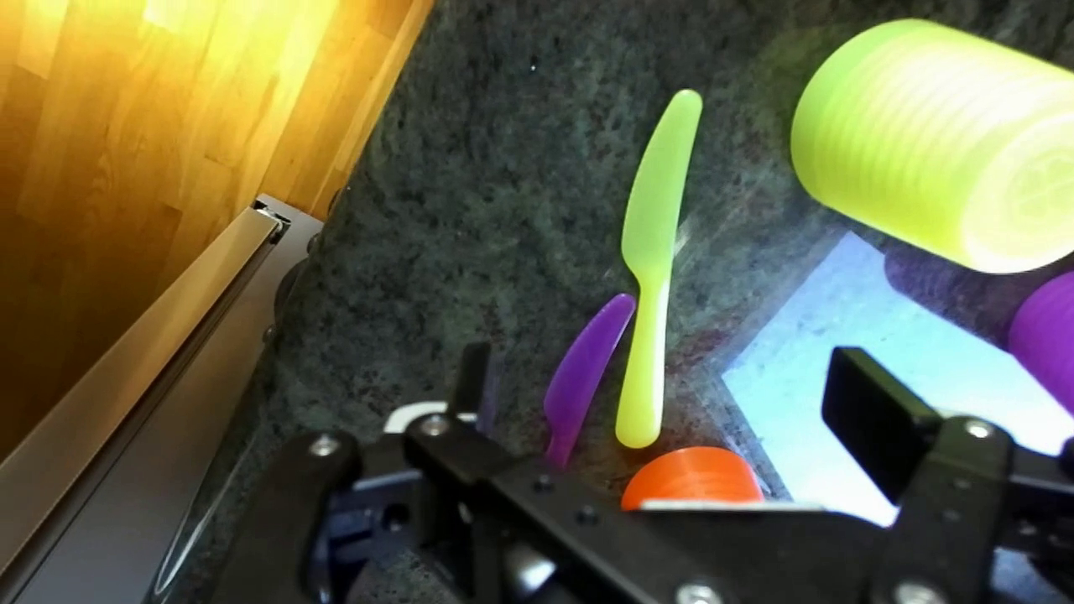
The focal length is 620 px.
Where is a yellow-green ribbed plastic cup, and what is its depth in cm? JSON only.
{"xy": [934, 127], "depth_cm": 18.5}
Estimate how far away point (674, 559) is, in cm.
7.5
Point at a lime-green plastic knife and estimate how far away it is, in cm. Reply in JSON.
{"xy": [650, 223], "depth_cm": 25.9}
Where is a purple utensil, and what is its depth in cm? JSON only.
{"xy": [568, 397], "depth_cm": 29.8}
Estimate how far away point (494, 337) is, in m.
0.281
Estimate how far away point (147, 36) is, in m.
1.011
